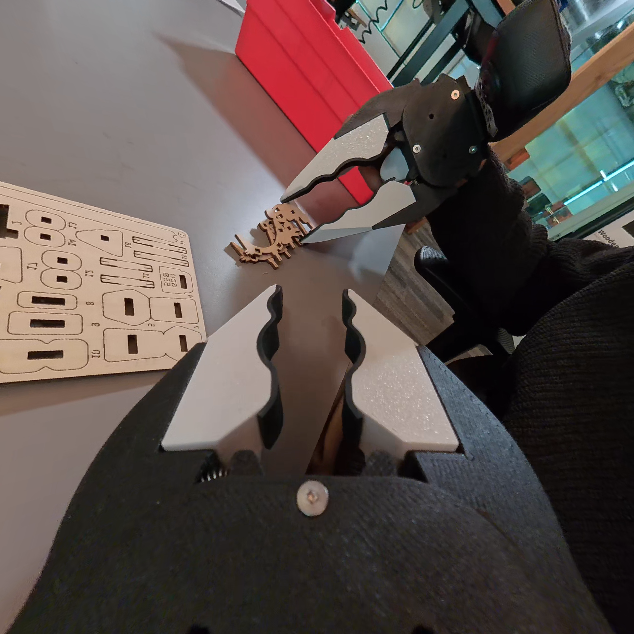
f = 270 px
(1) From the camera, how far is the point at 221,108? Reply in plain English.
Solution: 273 millimetres or so.
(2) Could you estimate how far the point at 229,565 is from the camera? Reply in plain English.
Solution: The depth is 42 millimetres.
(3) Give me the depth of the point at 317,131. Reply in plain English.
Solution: About 359 millimetres.
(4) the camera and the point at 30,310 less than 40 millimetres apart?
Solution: no
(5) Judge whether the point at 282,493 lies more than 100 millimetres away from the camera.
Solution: no
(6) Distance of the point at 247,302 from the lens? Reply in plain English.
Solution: Around 178 millimetres.
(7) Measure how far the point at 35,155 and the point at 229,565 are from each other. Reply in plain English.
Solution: About 203 millimetres.
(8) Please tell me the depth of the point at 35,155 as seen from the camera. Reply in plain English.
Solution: About 137 millimetres from the camera.
